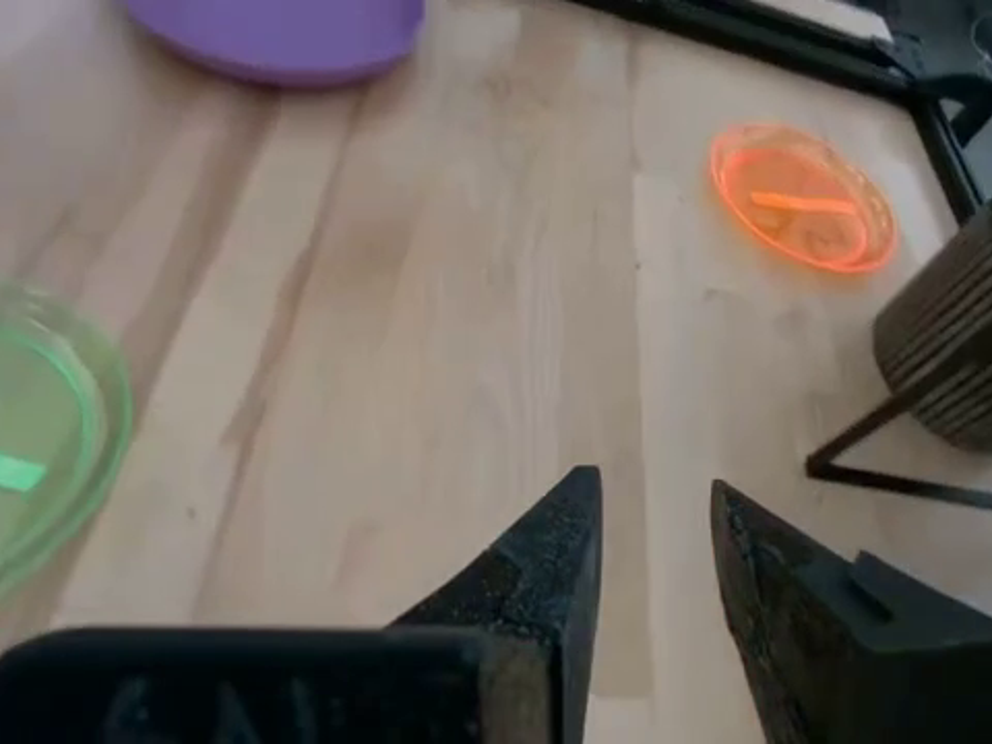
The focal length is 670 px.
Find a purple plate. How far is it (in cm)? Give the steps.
Pixel: (282, 42)
Edges: (166, 43), (414, 43)
Apparent size = 414 - 166 = 248 px
Physical size ≈ 14.6 cm
Depth = focal length × physical size / apparent size = 670 × 14.6 / 248 = 39.4 cm
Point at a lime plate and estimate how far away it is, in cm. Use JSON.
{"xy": [25, 395], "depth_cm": 27.8}
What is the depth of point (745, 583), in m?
0.087
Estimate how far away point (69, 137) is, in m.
0.352
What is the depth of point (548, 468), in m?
0.332
